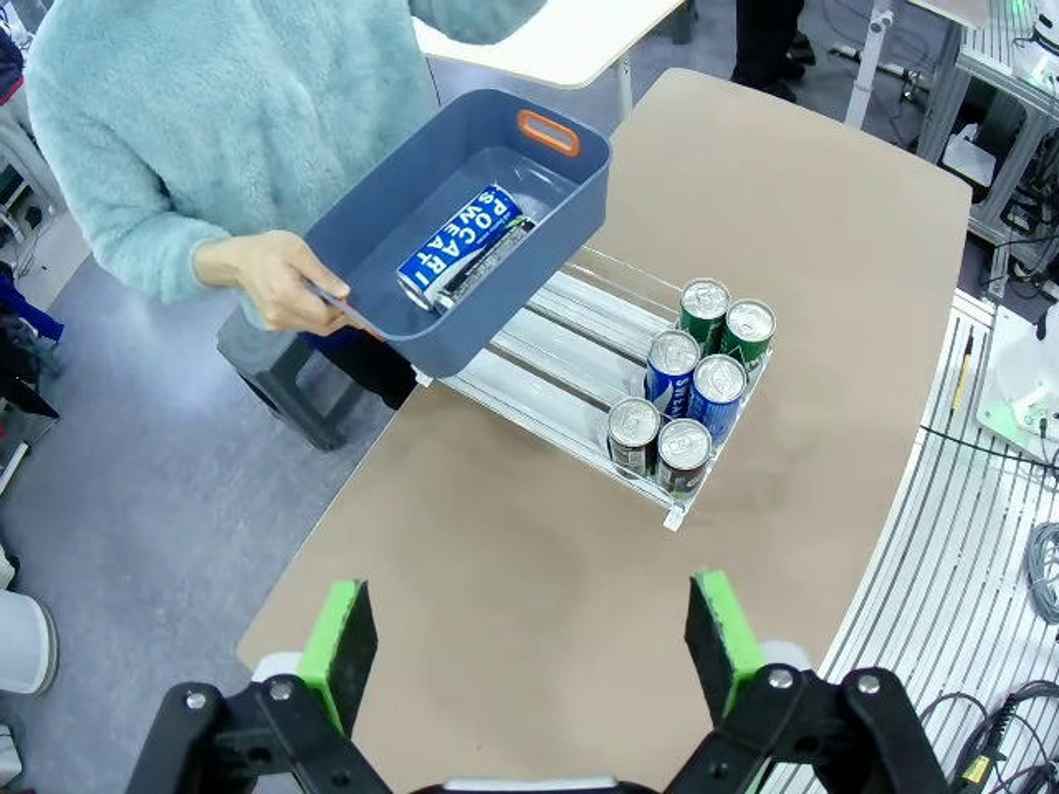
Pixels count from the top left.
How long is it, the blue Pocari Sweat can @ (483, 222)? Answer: 14.1 cm
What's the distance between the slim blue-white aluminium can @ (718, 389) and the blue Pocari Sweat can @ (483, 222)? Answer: 28.0 cm
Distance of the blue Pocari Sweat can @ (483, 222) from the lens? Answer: 56.7 cm
